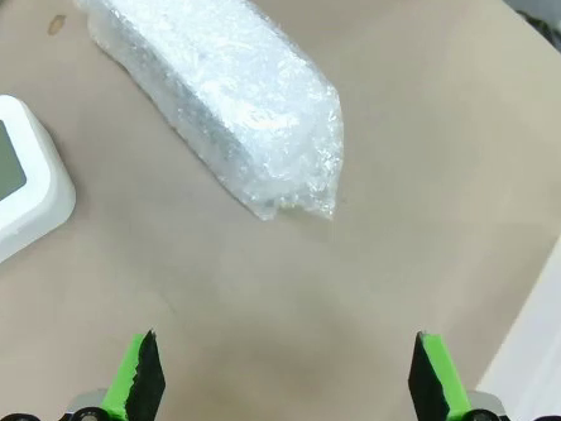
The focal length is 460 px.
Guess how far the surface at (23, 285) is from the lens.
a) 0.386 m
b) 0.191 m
b
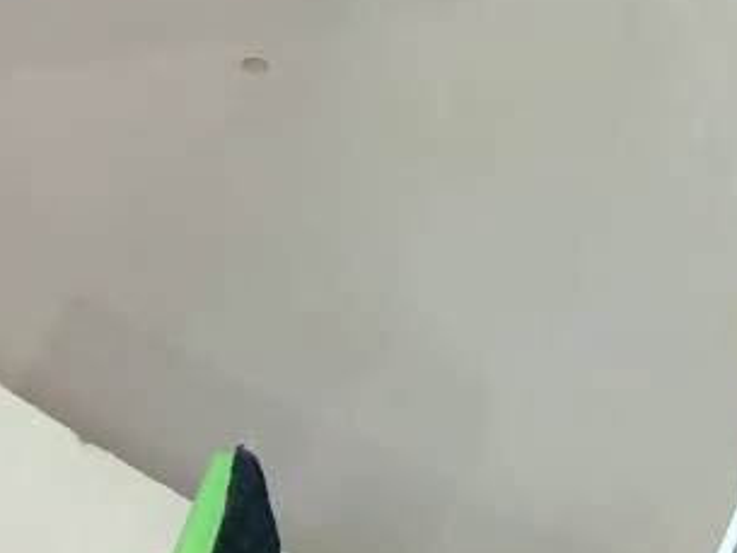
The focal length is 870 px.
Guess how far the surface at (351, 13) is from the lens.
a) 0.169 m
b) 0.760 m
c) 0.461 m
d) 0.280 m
c
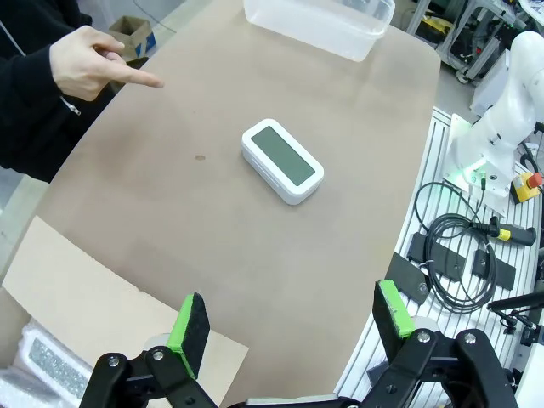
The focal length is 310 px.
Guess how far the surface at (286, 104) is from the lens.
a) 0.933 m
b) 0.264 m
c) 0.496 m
c
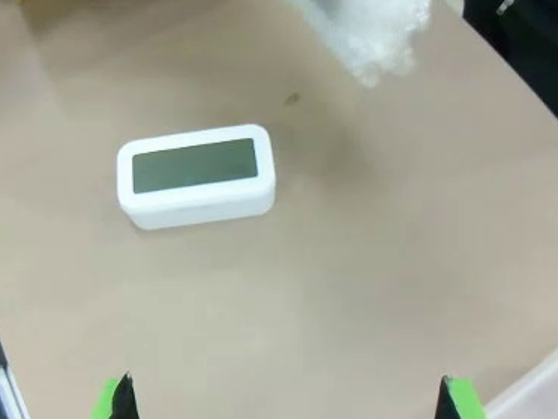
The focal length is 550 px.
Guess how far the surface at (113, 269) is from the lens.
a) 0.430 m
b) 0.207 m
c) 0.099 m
a
